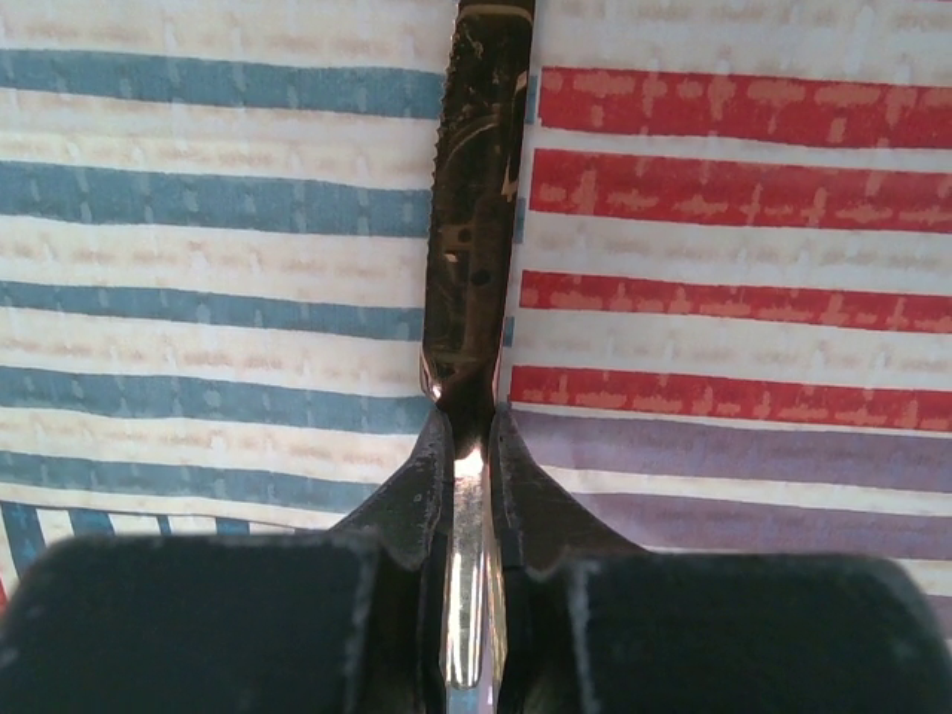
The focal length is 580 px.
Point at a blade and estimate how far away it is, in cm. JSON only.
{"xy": [487, 75], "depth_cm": 12.0}
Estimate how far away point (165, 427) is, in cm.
15.7
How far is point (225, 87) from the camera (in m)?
0.125
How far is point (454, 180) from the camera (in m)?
0.127
